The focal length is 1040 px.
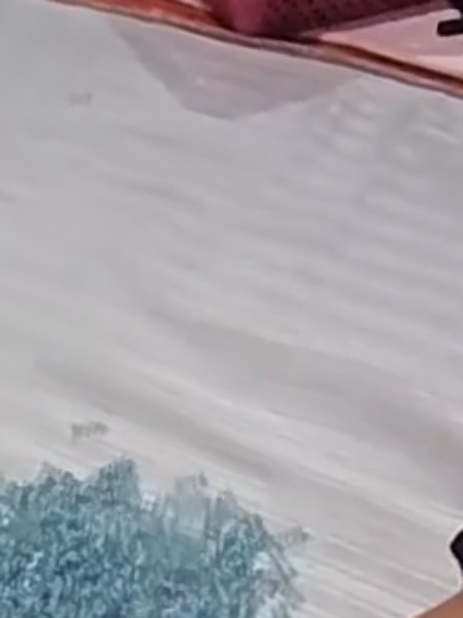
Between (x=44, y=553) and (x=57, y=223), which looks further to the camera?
(x=57, y=223)

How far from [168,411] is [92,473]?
5.4cm

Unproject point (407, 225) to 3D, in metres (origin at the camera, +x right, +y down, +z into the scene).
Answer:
(0.108, -0.052, 0.639)

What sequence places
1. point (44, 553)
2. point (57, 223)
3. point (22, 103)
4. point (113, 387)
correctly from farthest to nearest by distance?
1. point (22, 103)
2. point (57, 223)
3. point (113, 387)
4. point (44, 553)

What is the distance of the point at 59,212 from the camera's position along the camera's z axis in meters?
0.65

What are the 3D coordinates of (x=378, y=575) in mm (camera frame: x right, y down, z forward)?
(65, 117, 467)

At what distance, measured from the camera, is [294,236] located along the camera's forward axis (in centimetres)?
63.3

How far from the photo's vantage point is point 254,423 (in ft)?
1.72

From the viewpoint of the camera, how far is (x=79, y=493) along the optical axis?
492 mm

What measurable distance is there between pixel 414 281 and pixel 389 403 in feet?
0.34

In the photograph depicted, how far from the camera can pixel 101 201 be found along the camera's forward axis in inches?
25.93

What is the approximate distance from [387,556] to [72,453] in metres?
0.16

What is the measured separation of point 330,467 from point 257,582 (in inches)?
2.80

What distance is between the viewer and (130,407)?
535 mm

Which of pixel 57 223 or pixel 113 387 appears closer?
pixel 113 387

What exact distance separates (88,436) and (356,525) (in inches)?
5.49

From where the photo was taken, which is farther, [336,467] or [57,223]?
[57,223]

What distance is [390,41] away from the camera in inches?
32.19

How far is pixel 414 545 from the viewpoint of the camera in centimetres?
47.5

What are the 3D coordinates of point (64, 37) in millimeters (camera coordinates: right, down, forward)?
(-134, -217, 825)

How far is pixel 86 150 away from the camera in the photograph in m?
0.69

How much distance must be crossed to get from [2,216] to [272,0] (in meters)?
0.28

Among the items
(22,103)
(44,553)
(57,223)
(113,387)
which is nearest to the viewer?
(44,553)
